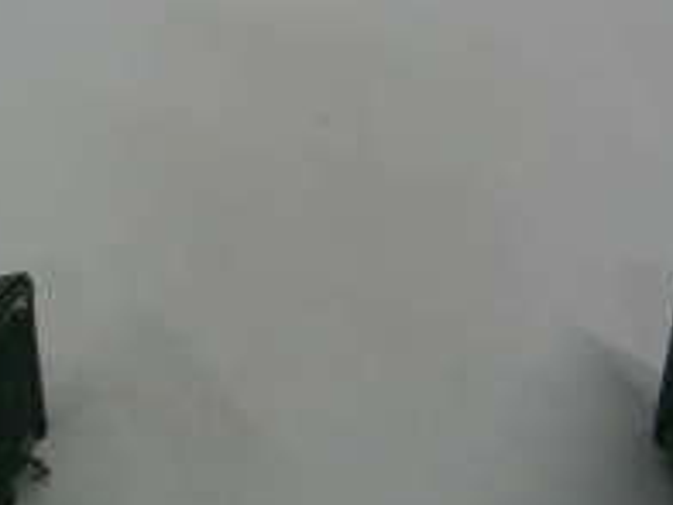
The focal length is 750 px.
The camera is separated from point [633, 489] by 0.10 meters.
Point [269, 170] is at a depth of 0.12 meters.
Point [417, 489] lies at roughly 0.10 meters from the camera.
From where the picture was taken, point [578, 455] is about 0.10 meters away.
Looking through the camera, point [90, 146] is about 0.12 meters away.
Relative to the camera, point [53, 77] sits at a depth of 0.13 meters.
